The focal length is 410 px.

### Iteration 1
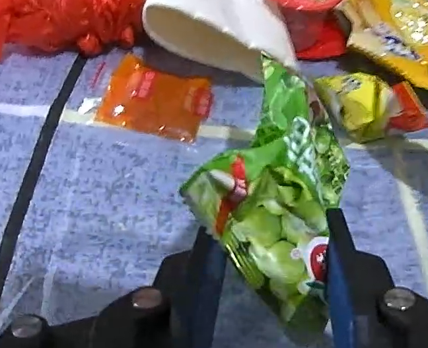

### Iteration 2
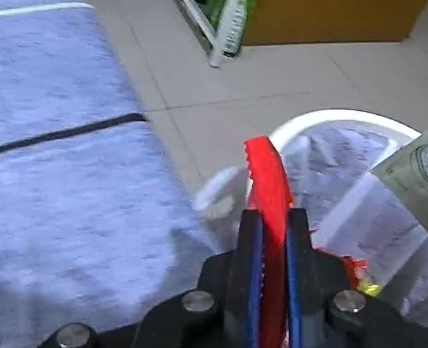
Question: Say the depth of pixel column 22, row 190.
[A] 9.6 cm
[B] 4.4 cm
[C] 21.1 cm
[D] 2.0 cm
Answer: [C] 21.1 cm

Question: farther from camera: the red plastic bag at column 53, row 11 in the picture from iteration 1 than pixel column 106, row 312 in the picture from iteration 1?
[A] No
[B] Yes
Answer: [B] Yes

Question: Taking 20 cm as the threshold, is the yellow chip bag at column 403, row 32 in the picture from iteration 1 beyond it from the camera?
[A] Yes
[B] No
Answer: [A] Yes

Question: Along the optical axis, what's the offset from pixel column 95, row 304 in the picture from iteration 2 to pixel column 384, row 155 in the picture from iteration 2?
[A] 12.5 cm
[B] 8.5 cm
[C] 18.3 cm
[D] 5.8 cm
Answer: [C] 18.3 cm

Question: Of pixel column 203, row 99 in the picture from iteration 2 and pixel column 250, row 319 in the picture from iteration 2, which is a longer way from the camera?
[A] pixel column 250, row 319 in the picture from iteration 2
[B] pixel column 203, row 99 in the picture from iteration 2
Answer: [B] pixel column 203, row 99 in the picture from iteration 2

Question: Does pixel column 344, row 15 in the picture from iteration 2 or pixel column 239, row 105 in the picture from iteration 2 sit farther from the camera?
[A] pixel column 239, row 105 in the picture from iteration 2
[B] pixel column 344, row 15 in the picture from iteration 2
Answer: [B] pixel column 344, row 15 in the picture from iteration 2

